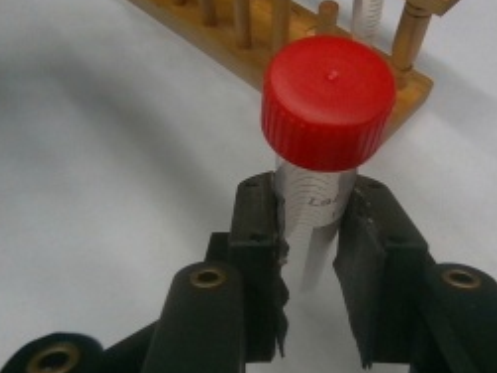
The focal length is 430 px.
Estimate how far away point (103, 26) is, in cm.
29.9
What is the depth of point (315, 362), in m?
0.183
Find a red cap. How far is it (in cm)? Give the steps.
Location: (329, 84)
Edges: (328, 36), (328, 169)
Size in pixels = 169 - 36 = 133 px
Actual size ≈ 1.8 cm
Depth = focal length · actual size / size in pixels = 430 · 1.8 / 133 = 5.8 cm
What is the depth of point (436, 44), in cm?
29.3
